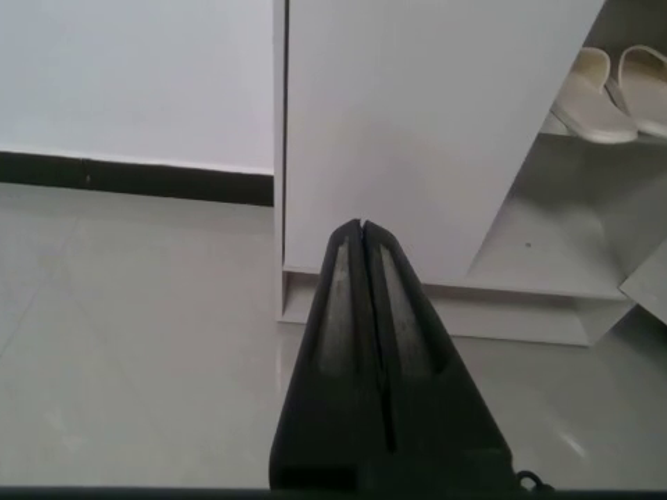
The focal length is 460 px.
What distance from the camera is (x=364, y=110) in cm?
37.1

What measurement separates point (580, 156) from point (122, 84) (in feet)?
2.168

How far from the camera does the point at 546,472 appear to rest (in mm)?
542

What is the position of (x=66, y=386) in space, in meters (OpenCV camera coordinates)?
(-0.326, 0.166, 0.529)

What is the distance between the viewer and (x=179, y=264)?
0.653 meters

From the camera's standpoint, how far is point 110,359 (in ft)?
1.825

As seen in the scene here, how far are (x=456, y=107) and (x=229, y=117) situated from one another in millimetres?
374

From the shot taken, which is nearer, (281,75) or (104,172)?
(281,75)

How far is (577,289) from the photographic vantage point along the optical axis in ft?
1.820

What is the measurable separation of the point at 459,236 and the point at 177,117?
0.430 metres

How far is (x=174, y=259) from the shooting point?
657 mm

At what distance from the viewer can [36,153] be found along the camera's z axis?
2.222 ft

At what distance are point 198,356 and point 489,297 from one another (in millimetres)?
421

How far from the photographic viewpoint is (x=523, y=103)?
36.6cm

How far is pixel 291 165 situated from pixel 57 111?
440 millimetres

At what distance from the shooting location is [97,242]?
66.1 centimetres

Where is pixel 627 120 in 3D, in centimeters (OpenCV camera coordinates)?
(28.1, -12.5, 43.3)

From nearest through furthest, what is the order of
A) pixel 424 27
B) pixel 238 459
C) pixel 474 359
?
pixel 424 27 → pixel 238 459 → pixel 474 359

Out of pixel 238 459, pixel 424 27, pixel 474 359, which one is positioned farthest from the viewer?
pixel 474 359

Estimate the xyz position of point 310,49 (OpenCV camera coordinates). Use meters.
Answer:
(-0.018, -0.149, 0.334)

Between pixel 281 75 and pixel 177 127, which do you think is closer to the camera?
pixel 281 75

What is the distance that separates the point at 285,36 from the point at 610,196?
0.490 meters
